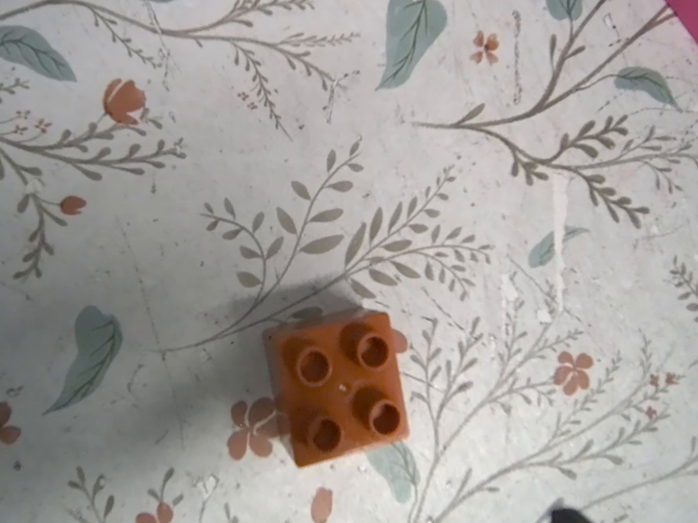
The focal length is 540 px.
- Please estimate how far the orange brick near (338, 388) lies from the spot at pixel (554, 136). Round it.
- 11 centimetres
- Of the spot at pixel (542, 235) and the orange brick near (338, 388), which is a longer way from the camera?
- The spot at pixel (542, 235)
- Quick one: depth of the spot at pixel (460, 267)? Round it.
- 18 centimetres
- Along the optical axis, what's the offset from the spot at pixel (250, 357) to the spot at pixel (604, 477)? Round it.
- 4 centimetres
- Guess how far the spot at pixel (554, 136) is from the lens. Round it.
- 19 centimetres
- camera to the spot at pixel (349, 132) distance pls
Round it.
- 16 centimetres
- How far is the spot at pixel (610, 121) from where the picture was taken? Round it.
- 19 centimetres
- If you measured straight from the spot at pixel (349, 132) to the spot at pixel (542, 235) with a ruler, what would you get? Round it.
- 7 centimetres
